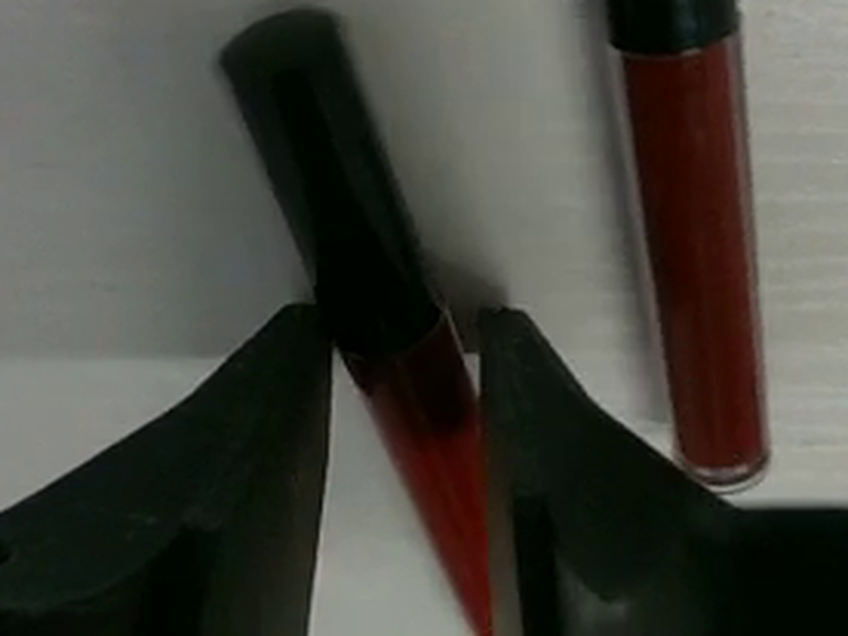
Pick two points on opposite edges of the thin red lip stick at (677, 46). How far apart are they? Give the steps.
Real size ≈ 1.2 cm
Opposite edges: (619, 52), (738, 40)
Size in the image = sqrt((738 - 619)^2 + (52 - 40)^2) = 120 px
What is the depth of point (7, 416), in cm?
15.7
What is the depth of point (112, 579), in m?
0.07
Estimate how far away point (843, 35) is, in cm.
13.0
